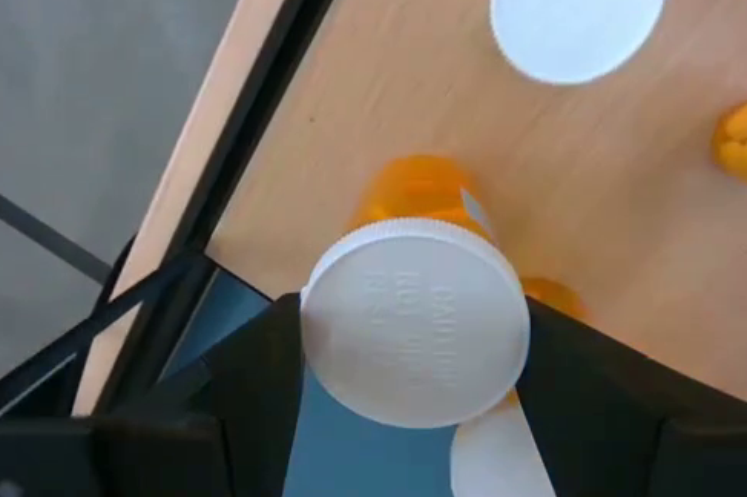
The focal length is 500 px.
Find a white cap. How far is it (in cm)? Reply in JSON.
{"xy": [414, 312], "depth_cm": 9.3}
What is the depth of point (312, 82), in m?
0.153
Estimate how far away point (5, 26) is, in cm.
116.4
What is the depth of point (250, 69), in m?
0.185
